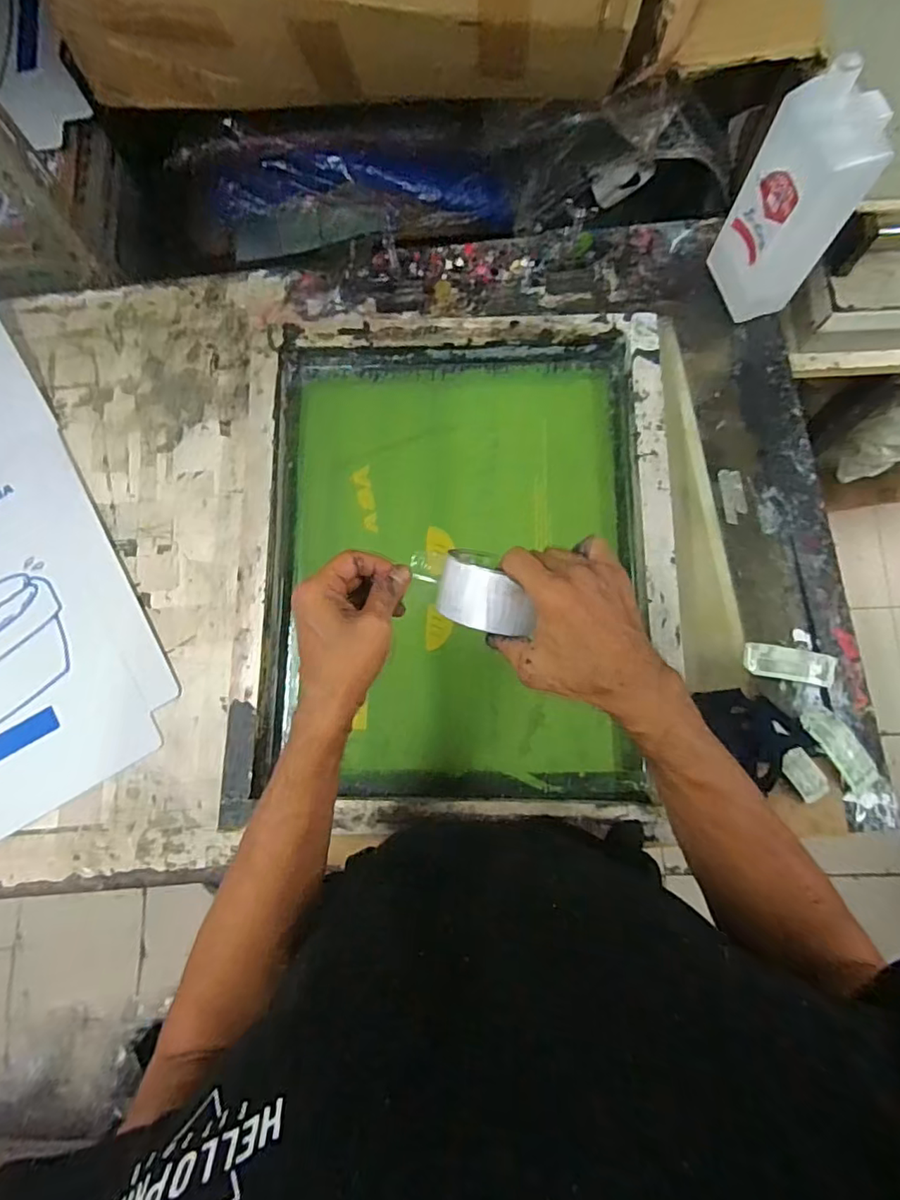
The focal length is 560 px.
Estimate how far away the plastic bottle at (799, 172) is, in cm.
56.7
